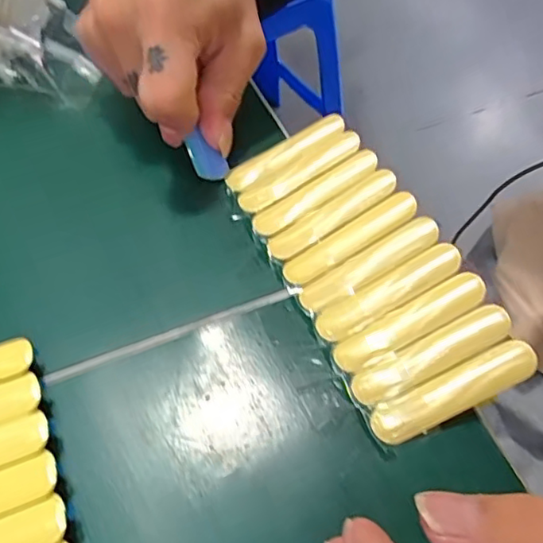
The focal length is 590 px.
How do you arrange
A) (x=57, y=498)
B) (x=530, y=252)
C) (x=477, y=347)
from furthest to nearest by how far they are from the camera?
(x=530, y=252) > (x=477, y=347) > (x=57, y=498)

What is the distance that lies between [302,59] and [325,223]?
123.2 cm

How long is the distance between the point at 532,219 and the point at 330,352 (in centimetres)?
27.4

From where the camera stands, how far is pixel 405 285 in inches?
9.14

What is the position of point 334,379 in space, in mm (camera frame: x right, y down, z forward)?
(23, 40, 219)

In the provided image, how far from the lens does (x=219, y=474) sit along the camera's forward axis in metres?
0.203

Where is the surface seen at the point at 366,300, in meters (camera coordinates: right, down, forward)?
(0.038, 0.012, 0.234)

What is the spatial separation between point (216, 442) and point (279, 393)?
0.094 feet

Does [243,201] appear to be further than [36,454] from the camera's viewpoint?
Yes

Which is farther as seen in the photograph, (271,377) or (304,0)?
(304,0)

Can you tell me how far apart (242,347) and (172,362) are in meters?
0.028

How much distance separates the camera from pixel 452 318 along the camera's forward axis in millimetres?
221

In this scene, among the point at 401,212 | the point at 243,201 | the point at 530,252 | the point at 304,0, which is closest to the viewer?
the point at 401,212

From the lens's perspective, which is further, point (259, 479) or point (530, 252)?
point (530, 252)

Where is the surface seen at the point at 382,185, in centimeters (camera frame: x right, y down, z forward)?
(4.8, -3.7, 25.6)

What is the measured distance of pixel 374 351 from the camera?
0.729ft

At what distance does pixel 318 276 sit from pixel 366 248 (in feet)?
0.076

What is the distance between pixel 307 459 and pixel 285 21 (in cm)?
91.0

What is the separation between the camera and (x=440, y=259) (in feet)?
0.762

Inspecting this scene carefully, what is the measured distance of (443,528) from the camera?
130 mm

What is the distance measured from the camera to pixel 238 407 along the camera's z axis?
218 mm

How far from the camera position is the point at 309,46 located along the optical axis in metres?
1.380

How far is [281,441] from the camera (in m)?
0.208
